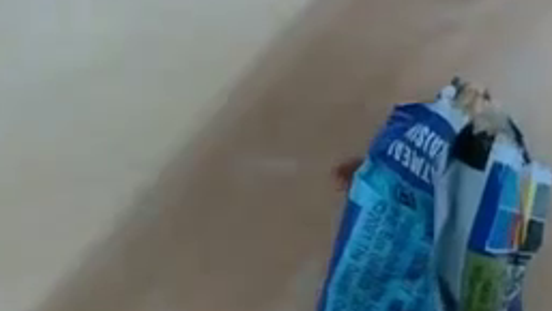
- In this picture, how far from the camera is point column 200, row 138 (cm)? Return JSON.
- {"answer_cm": 14.1}
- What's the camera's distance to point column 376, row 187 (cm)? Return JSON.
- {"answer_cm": 11.0}
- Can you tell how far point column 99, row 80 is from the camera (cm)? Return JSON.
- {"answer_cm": 14.1}
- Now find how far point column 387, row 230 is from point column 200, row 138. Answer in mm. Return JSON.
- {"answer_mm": 47}
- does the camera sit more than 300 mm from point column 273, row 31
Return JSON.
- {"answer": false}
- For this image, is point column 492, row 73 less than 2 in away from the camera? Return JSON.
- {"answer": false}
